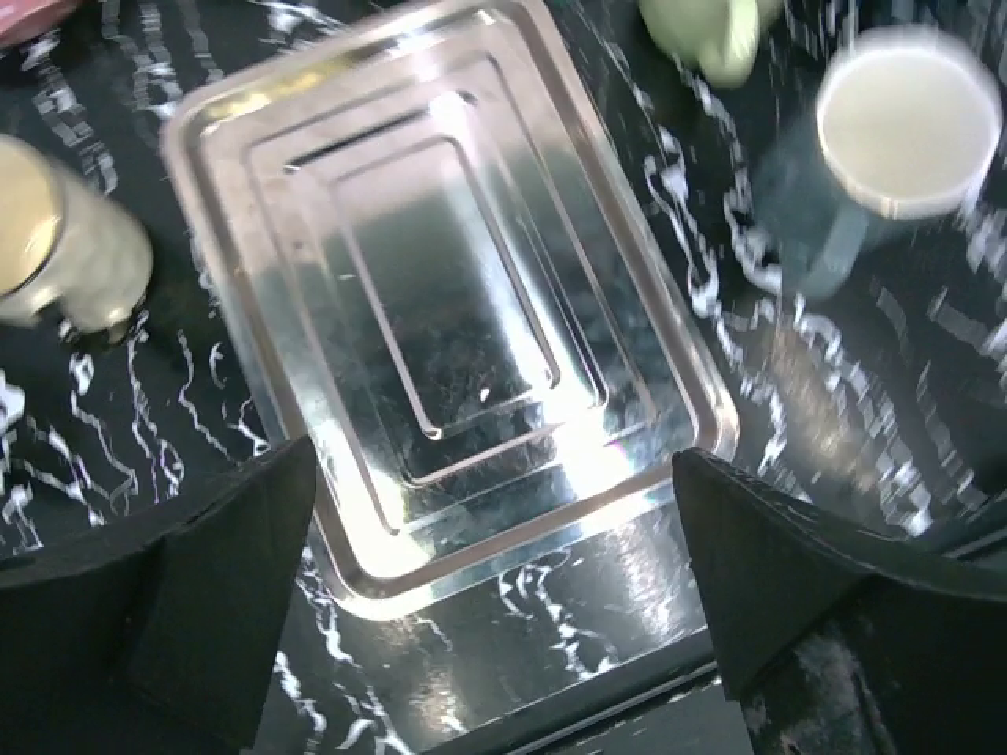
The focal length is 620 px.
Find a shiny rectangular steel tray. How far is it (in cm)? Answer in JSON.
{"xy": [452, 305], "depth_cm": 37.9}
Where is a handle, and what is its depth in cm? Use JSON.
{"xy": [729, 58], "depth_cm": 32.4}
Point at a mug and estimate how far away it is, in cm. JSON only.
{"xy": [892, 150], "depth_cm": 27.6}
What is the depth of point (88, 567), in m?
0.072
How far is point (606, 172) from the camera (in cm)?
38.8
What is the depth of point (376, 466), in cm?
36.7
